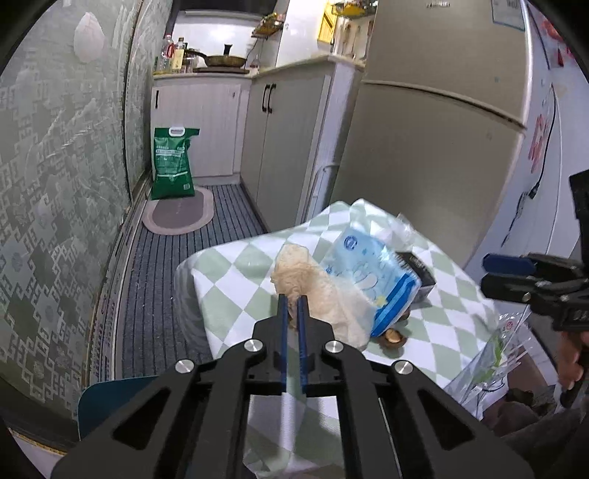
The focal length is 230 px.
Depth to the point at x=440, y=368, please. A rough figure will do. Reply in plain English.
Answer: Along the camera's viewing axis, the point at x=440, y=368 is 5 in out.
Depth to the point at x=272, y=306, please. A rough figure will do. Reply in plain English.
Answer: Along the camera's viewing axis, the point at x=272, y=306 is 6 in out.
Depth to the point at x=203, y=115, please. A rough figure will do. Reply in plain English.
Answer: Along the camera's viewing axis, the point at x=203, y=115 is 43 in out.
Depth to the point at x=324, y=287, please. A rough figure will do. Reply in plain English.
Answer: Along the camera's viewing axis, the point at x=324, y=287 is 6 in out.
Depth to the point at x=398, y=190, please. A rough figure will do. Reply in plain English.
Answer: Along the camera's viewing axis, the point at x=398, y=190 is 16 in out.
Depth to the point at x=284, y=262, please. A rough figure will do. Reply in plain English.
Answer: Along the camera's viewing axis, the point at x=284, y=262 is 6 in out.
